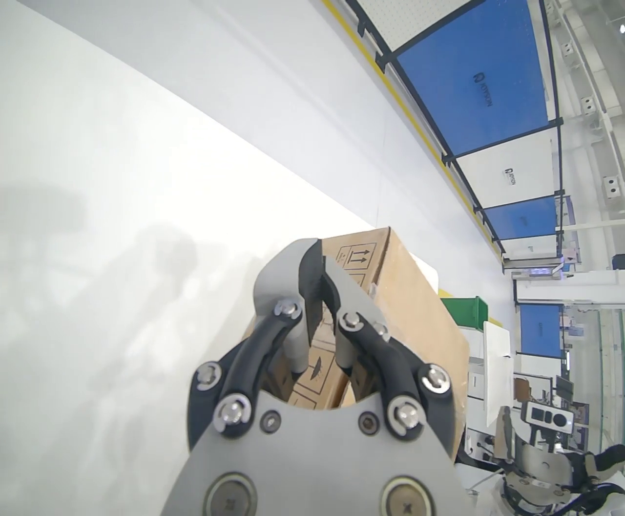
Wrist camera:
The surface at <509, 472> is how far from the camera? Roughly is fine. 10 inches
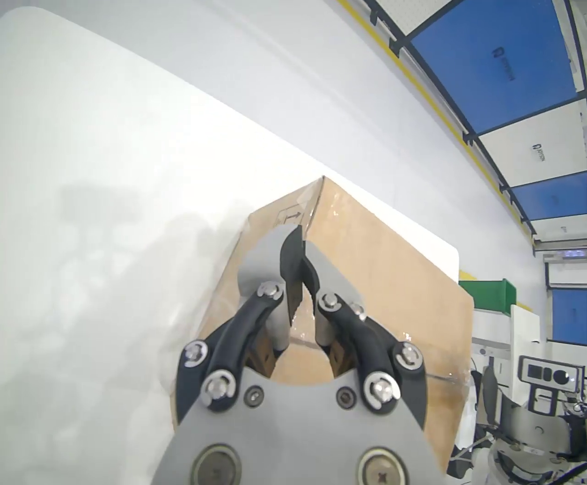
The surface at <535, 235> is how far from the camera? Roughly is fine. 157 inches
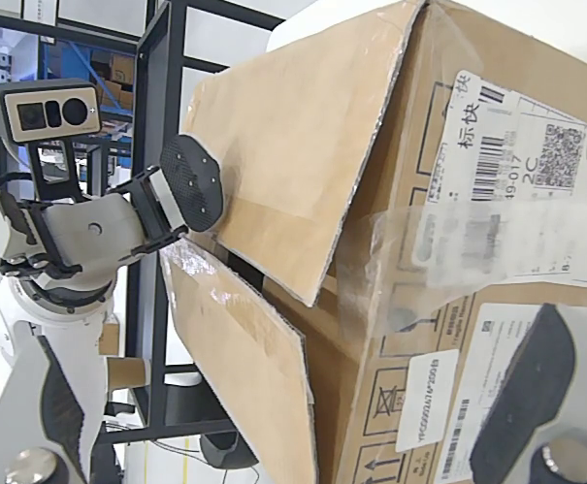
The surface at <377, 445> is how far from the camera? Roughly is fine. 8 inches
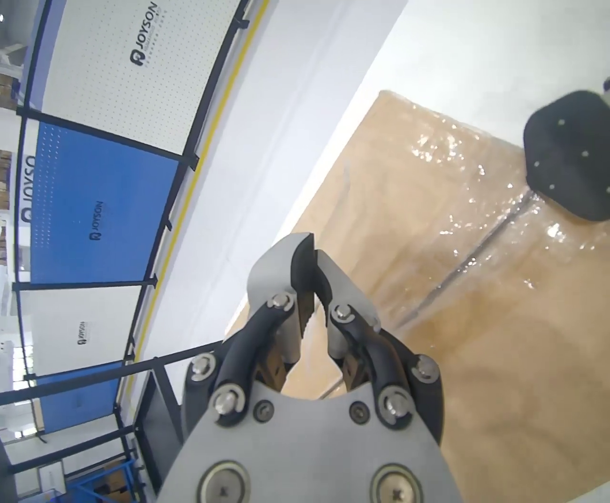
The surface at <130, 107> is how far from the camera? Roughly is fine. 63 inches
